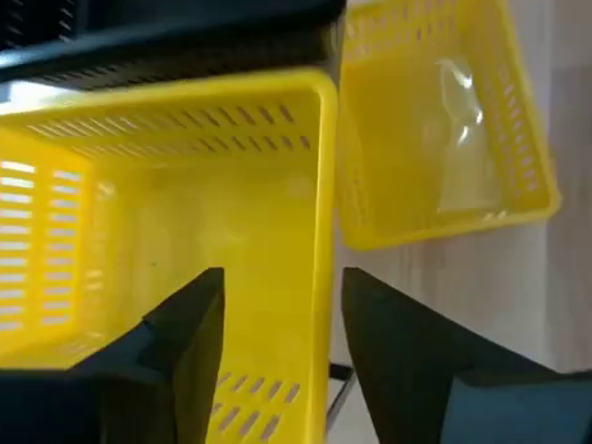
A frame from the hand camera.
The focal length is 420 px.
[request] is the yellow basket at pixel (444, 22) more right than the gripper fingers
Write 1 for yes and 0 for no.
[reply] 1
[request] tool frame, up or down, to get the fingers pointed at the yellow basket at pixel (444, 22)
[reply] up
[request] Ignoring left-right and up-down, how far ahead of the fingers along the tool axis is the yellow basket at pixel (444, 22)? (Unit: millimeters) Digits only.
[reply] 232
